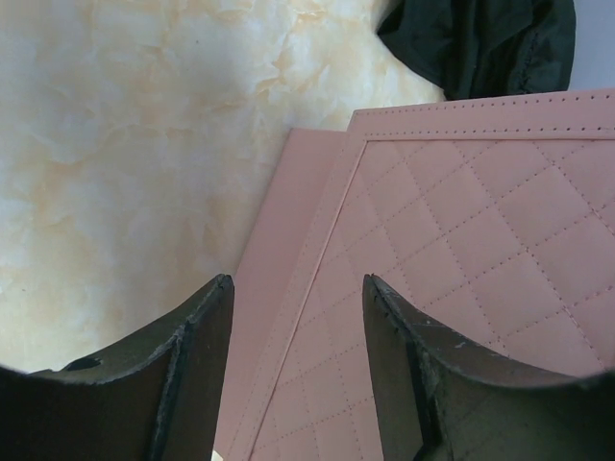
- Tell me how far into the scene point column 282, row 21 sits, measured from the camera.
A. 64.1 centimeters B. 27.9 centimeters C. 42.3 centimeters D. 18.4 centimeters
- B. 27.9 centimeters
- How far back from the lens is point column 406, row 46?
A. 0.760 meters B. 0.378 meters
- B. 0.378 meters
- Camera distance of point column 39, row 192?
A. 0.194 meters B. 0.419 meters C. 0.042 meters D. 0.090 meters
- A. 0.194 meters
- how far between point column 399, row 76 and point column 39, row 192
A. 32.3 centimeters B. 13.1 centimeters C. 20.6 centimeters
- A. 32.3 centimeters
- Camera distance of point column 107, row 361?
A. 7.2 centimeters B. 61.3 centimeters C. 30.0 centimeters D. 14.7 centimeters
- A. 7.2 centimeters
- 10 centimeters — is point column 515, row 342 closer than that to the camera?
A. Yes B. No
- B. No
